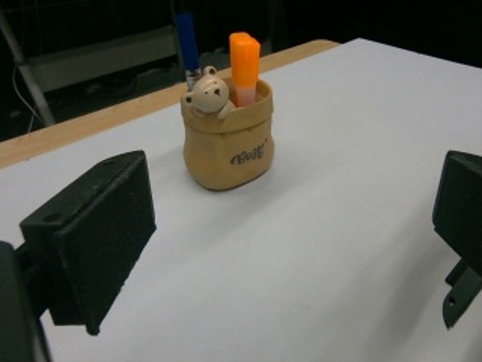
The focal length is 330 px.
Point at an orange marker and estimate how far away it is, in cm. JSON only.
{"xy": [244, 44], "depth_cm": 23.7}
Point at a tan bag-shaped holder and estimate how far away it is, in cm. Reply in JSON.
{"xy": [228, 147], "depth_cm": 26.9}
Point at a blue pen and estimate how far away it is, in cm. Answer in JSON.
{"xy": [184, 17], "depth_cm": 21.9}
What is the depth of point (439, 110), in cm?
41.6
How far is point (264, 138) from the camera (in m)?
0.29
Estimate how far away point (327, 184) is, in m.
0.30
